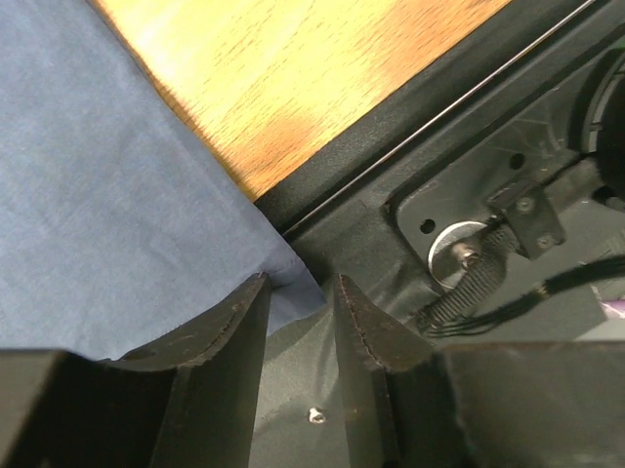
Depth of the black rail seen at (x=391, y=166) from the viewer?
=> 14.7 cm.
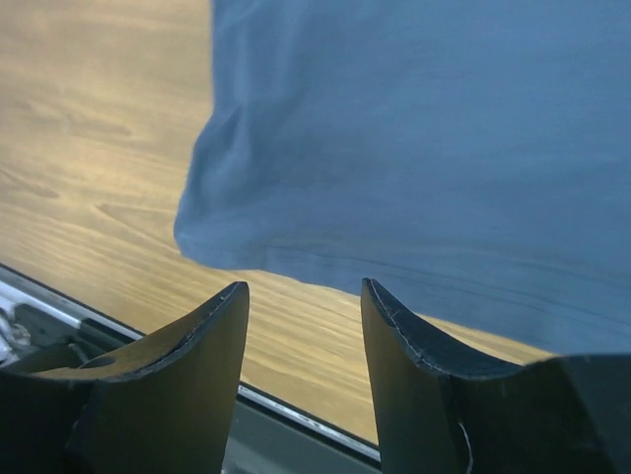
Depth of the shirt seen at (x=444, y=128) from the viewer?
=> 23.1 cm.
